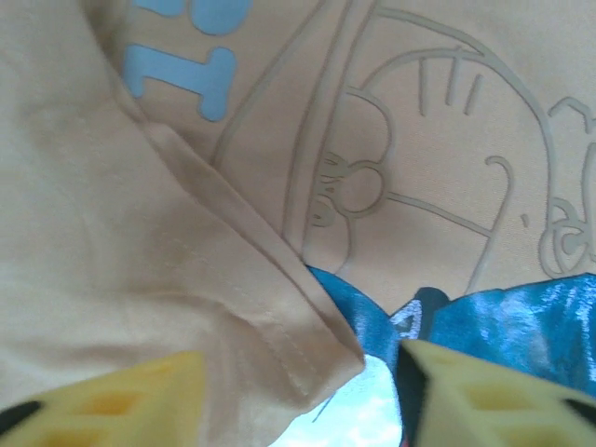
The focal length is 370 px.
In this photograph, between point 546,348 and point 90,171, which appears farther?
point 546,348

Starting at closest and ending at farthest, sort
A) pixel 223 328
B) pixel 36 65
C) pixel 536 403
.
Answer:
pixel 536 403 → pixel 36 65 → pixel 223 328

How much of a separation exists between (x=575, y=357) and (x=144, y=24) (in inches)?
6.93

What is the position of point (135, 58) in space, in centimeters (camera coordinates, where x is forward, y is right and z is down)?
(9.6, -4.2, -4.4)

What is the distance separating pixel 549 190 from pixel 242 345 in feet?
0.362

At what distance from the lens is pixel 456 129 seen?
10.8cm

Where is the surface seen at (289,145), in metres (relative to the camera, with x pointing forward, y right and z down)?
(0.105, -0.001, -0.023)

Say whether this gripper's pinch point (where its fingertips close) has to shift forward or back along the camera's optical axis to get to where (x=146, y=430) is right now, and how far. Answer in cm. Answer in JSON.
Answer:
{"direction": "back", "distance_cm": 3.0}

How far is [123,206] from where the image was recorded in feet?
0.349

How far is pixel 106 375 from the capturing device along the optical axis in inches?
2.98

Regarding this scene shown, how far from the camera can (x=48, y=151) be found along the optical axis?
10.0 centimetres

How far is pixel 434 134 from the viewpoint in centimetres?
10.8

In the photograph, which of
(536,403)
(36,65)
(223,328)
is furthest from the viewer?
(223,328)

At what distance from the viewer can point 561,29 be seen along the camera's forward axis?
102 mm

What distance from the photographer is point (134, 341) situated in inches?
4.61

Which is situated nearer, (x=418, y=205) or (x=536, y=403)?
(x=536, y=403)

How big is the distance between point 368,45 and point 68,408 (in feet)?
0.353

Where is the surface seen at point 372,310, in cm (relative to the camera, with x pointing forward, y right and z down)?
(12.3, 2.6, 2.9)

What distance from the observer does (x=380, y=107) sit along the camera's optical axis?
0.342 feet

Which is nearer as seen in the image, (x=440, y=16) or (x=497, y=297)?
(x=440, y=16)

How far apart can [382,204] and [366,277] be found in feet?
0.081

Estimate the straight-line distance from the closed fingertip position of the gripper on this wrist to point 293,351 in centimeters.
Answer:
2.6

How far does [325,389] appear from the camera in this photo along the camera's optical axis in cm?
12.0

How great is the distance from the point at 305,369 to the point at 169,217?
0.212ft

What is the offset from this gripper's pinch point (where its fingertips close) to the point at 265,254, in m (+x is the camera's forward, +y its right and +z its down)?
(0.019, -0.010, -0.025)

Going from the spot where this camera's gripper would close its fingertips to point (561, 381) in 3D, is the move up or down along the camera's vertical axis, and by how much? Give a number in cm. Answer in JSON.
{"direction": "down", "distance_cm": 2.3}

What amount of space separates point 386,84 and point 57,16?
0.287 ft
